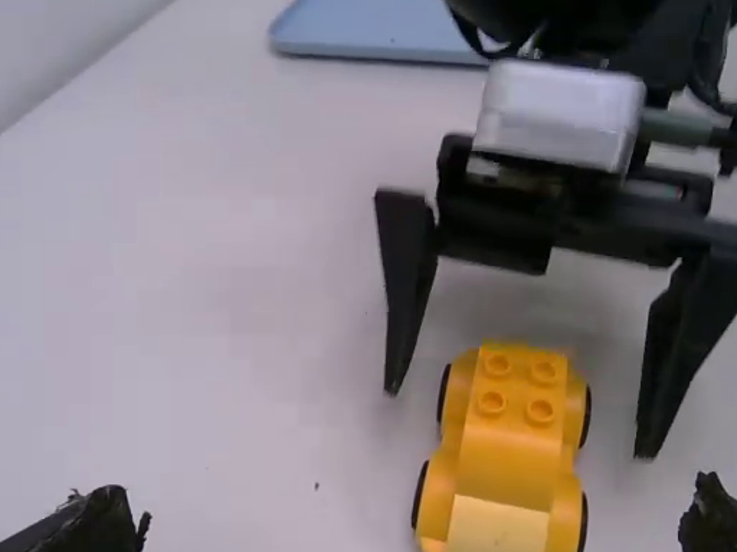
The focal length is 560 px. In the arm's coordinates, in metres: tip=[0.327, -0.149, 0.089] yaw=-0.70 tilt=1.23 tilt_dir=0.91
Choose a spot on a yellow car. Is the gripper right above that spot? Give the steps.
Yellow car: at (505, 449)
Going straight down, the gripper lands: below the image
Gap right in the image ≈ 0.026 m
Gap up in the image ≈ 0.057 m
Image right, in the arm's axes = (cos(yaw), sin(yaw)) = (cos(-0.70), sin(-0.70)) = (0.765, -0.644)
Image up, in the arm's axes = (-sin(yaw), cos(yaw)) = (0.644, 0.765)
Move = gap right × image right + gap up × image up = 0.026 × (0.765, -0.644) + 0.057 × (0.644, 0.765) = (0.057, 0.027) m
Target = tip + move = (0.327, -0.149) + (0.057, 0.027) = (0.384, -0.122) m
Distance to move = √(0.057² + 0.027²) = 0.063 m
Lined up (within 0.02 m)? 0.063 ≥ 0.02, so no
